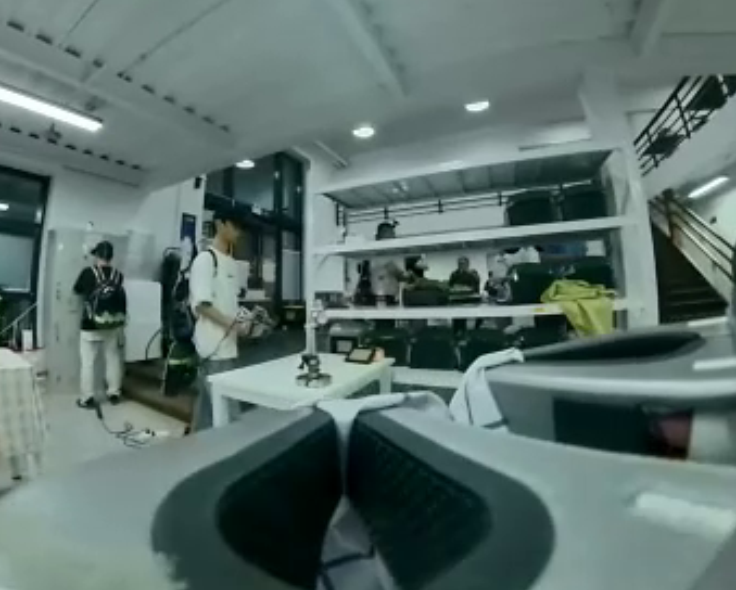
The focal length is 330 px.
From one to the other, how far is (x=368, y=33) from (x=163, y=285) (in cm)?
392.9

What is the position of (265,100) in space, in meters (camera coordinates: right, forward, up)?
(-0.878, 2.440, 1.692)

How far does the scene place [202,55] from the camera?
174.8cm

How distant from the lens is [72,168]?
283.2 centimetres

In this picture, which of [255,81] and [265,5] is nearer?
[265,5]

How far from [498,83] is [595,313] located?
173.8 centimetres

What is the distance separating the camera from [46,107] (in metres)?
1.458

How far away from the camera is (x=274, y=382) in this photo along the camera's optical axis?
132.9cm

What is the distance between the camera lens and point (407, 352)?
2.026 m

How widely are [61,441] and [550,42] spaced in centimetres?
453.3

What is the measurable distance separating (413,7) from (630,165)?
153.9cm

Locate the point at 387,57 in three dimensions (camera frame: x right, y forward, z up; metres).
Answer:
(0.170, 1.876, 1.610)

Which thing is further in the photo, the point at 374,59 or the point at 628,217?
the point at 374,59

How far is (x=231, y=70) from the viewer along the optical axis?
1.967 metres

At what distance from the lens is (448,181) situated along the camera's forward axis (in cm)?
201.1

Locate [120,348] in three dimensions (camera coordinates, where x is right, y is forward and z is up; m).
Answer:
(-2.398, 2.720, -0.609)

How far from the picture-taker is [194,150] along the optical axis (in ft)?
10.449

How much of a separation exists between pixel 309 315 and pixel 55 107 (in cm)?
245.5

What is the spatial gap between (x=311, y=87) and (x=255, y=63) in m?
0.529

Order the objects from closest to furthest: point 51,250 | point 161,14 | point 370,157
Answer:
point 161,14 → point 51,250 → point 370,157

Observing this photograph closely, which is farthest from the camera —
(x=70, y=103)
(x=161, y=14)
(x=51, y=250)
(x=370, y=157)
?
(x=370, y=157)

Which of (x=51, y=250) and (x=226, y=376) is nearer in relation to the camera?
(x=226, y=376)

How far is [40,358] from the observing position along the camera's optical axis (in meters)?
2.490
